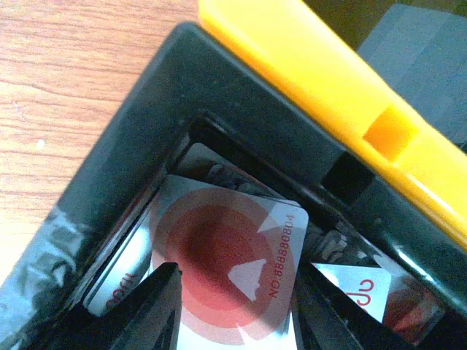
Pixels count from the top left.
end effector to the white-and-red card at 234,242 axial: 0.4 inches.
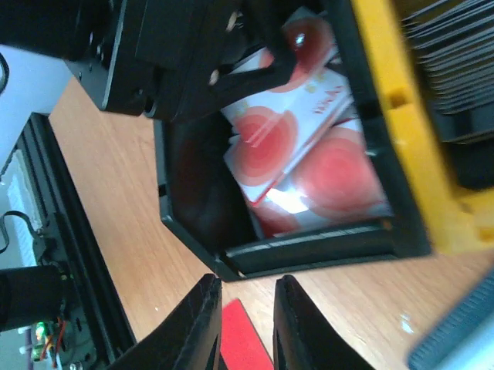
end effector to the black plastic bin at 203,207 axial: 3.3 inches.
